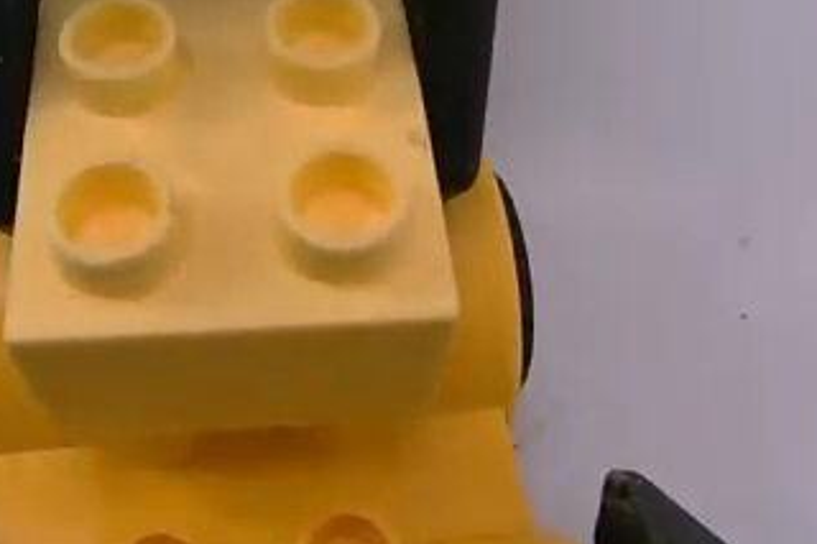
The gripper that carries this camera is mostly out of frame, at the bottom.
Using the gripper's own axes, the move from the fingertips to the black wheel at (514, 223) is 0.025 m right, 0.021 m up and 0.024 m forward.
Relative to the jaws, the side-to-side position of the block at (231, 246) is 0.004 m left.
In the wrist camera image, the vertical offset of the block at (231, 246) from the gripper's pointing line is 0.034 m up.
